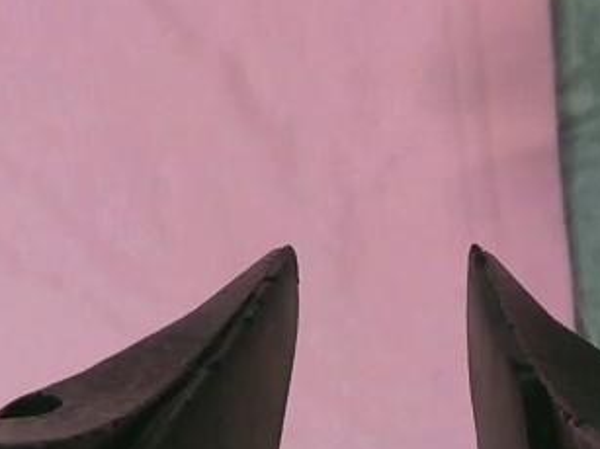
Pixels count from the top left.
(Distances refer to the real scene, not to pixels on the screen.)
point (243, 432) distance from point (323, 51) = 116 millimeters
spatial distance point (229, 176) to point (165, 418) = 153 millimeters
camera-to-point (311, 356) distance = 242 millimeters
